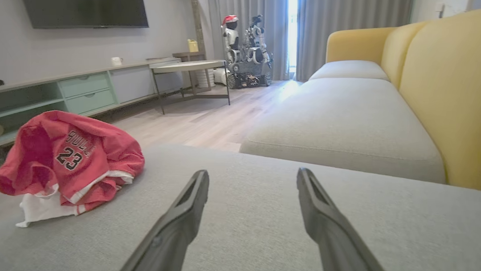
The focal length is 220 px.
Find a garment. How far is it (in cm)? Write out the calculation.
Position in the image: (74, 158)
Endpoints: (42, 113), (89, 209)
Apparent size = √((89 - 42)² + (209 - 113)²) = 107 px
Physical size ≈ 17.1 cm
Distance = focal length · physical size / apparent size = 220 · 17.1 / 107 = 35.2 cm
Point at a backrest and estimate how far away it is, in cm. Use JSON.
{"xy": [468, 75], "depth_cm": 51.3}
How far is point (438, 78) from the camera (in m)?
0.697
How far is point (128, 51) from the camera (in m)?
2.553
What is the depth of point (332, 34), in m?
2.591
